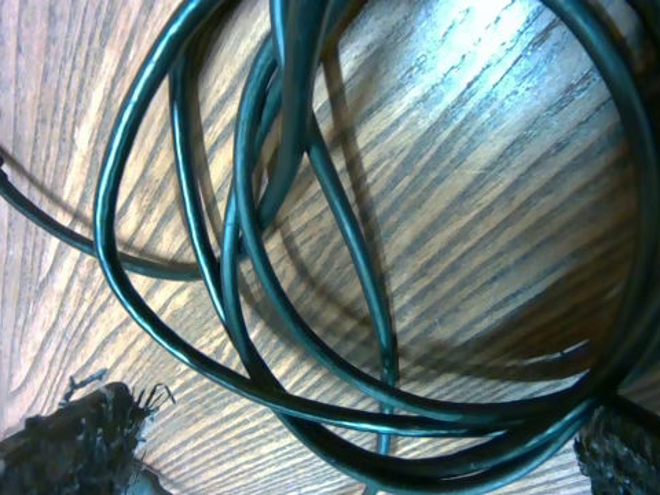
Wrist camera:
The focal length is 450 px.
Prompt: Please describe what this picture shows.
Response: The picture shows a dark green cable lying in loose loops on a wood-grain surface, with dark, rough-textured gripper fingers visible at the lower corners.

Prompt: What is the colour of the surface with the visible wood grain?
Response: Brown, with darker grain lines.

Prompt: Which is closer: pixel (x=90, y=293), the coil at pixel (x=385, y=418)? Return JSON.
Response: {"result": "coil at pixel (x=385, y=418)"}

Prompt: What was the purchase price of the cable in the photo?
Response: The price of the cable cannot be determined from the photo.

